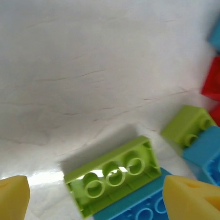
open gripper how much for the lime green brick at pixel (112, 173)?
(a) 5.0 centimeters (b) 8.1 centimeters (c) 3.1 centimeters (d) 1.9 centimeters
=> c
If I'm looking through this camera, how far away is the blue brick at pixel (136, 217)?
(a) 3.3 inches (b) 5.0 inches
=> b
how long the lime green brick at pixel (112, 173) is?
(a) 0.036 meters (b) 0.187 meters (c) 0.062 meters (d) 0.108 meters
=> c
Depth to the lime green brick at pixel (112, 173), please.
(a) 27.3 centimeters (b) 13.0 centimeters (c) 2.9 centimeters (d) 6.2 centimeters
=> b
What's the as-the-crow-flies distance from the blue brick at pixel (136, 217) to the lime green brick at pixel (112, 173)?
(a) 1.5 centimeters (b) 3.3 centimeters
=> b
